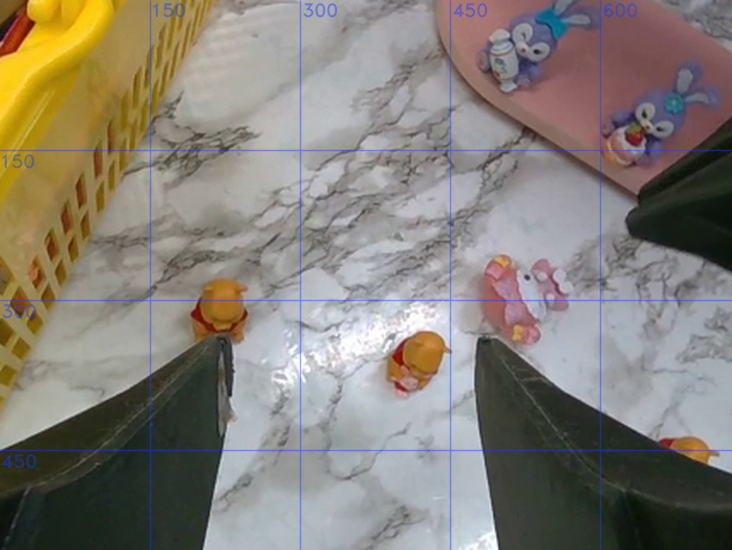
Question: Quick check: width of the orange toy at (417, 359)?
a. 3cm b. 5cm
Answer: a.

